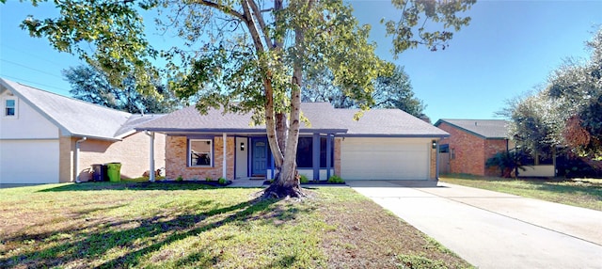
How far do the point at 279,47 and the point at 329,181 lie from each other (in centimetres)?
669

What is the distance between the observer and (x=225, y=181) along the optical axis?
38.4ft

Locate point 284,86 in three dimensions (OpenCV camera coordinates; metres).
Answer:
(-0.43, -1.27, 6.96)

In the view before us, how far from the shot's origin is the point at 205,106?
753 centimetres

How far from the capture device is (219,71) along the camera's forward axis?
6.64m

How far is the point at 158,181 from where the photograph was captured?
11.8 meters

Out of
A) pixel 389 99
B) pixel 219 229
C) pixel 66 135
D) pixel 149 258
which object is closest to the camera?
pixel 149 258

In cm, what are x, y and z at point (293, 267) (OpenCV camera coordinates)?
(-10, 167, 335)

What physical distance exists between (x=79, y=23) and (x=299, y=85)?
4.90 m

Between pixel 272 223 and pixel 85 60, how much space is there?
5659 mm

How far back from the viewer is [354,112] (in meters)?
17.1

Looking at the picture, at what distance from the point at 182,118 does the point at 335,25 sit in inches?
373

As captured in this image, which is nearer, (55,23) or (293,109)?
(55,23)

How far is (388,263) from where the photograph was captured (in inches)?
138

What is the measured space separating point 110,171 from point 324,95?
20.8m

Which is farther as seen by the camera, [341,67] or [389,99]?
[389,99]

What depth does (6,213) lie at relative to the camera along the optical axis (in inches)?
237

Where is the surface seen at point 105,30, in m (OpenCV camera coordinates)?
(-4.03, -2.15, 5.50)

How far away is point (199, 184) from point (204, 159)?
2076 mm

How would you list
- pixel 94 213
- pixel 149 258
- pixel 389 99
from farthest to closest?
pixel 389 99 > pixel 94 213 > pixel 149 258

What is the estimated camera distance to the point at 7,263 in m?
3.47

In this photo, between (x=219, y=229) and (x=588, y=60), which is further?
(x=588, y=60)

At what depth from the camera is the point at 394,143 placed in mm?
13852
